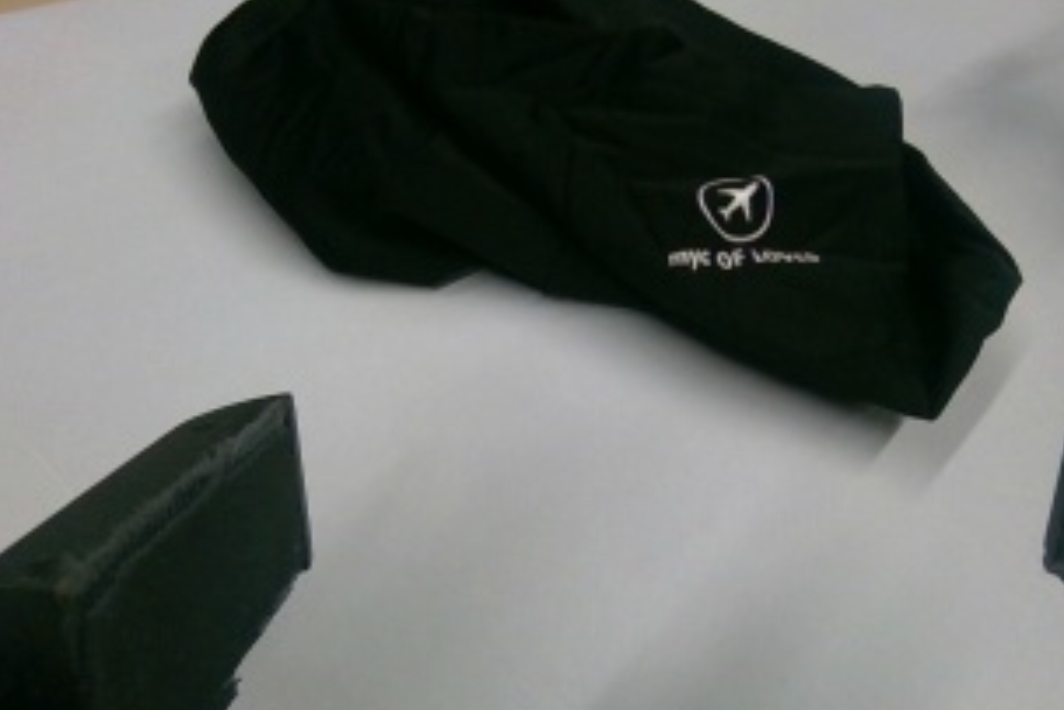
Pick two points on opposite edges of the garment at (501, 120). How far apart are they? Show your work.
Actual span ≈ 26.8 cm
Endpoints: (204, 45), (1001, 248)
Span in pixels = √((1001 - 204)² + (248 - 45)²) = 822 px
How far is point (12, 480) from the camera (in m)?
0.17
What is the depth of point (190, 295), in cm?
21.6
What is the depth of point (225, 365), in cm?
20.1
